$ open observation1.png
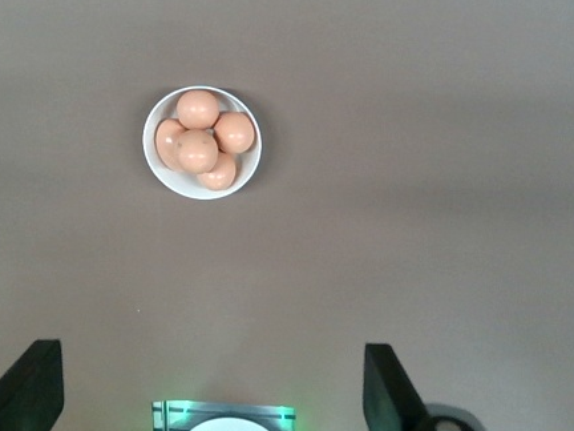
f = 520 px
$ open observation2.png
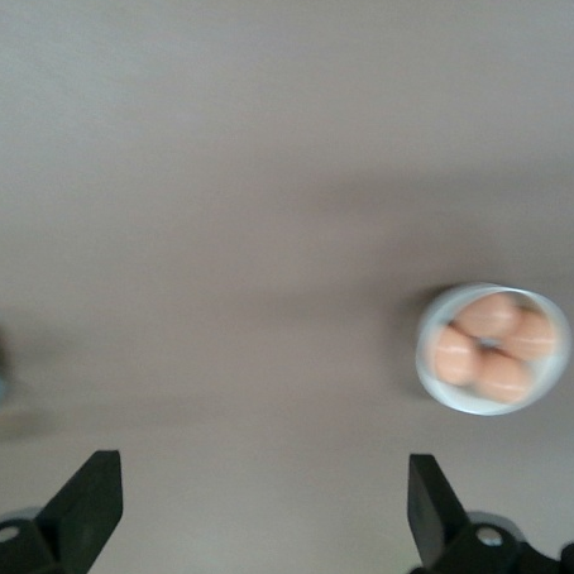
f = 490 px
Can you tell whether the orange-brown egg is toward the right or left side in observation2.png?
right

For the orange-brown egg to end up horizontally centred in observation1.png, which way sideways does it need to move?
right

